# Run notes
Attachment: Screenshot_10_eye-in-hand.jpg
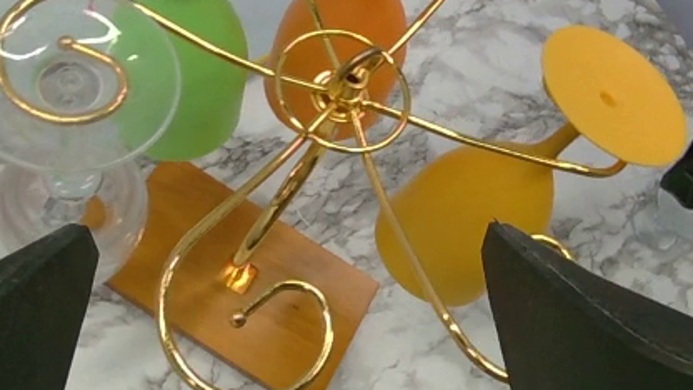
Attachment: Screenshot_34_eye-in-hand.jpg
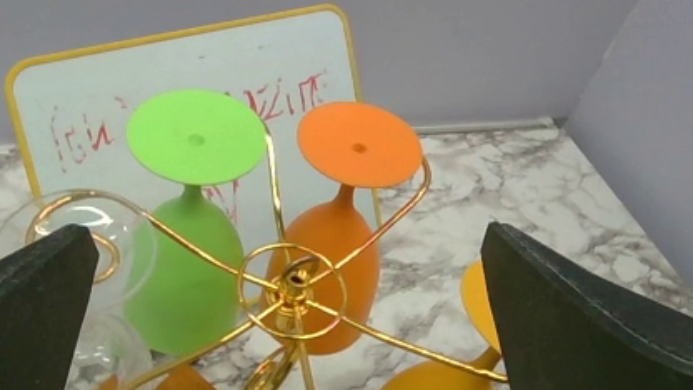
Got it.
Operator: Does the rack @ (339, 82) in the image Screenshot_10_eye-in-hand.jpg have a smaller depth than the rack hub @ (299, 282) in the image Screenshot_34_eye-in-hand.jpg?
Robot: yep
